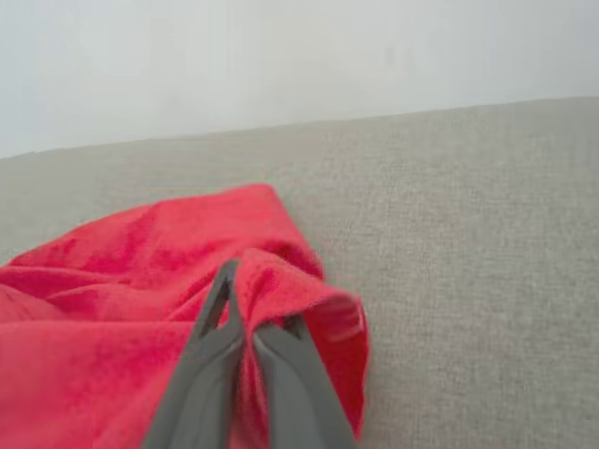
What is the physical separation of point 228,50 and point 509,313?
1.571 ft

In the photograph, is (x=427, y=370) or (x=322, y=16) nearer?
(x=427, y=370)

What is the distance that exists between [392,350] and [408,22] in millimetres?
405

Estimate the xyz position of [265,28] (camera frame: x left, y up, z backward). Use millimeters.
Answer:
(41, 227, -528)

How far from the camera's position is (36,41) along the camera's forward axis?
62.8 centimetres

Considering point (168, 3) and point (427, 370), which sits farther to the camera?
point (168, 3)

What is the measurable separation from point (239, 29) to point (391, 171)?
337 mm

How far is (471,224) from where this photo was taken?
9.26 inches

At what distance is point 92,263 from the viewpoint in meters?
0.260

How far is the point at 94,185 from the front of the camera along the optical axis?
415 millimetres

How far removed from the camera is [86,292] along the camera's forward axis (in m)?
0.222

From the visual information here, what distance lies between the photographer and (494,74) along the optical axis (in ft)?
1.606

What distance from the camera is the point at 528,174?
0.260 metres

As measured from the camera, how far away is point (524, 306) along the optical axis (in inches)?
7.38

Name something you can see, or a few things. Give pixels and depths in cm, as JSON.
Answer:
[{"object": "garment", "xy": [49, 361], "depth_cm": 15.4}]

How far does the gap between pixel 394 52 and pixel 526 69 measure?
0.441ft

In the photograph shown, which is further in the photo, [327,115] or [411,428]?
[327,115]

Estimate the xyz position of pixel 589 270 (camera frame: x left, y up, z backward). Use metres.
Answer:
(-0.123, -0.020, -0.194)
